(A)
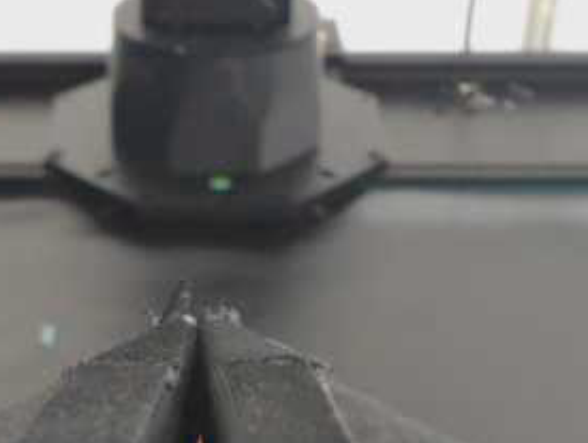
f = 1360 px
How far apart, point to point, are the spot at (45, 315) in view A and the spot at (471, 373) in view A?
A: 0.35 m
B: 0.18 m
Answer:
B
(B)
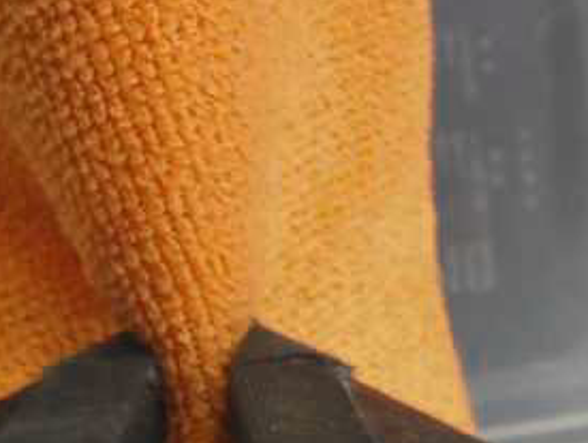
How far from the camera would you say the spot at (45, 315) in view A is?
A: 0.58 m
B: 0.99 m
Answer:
A
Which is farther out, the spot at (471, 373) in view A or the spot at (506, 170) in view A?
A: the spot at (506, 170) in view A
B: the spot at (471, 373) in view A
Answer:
A
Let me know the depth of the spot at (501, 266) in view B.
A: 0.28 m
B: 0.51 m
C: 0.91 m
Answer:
A
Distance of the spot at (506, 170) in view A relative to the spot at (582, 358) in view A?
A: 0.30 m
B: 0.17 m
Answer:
B
